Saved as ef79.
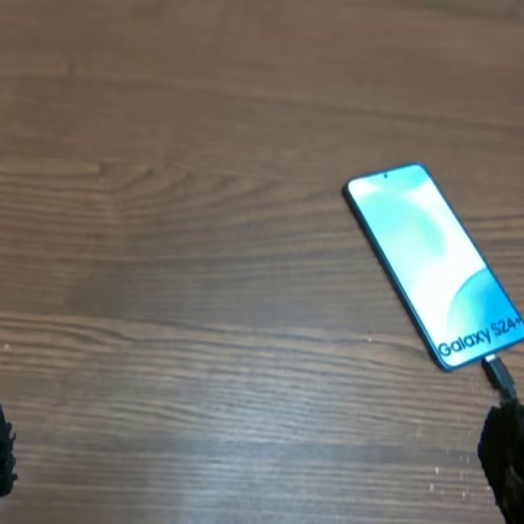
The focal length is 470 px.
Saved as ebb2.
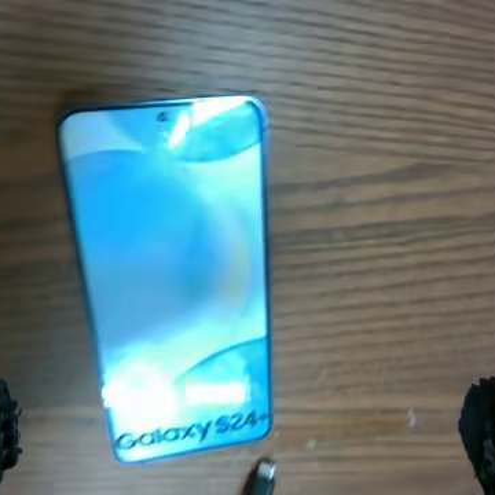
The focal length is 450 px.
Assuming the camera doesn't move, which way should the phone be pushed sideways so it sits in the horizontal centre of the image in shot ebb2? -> right
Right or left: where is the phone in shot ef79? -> right
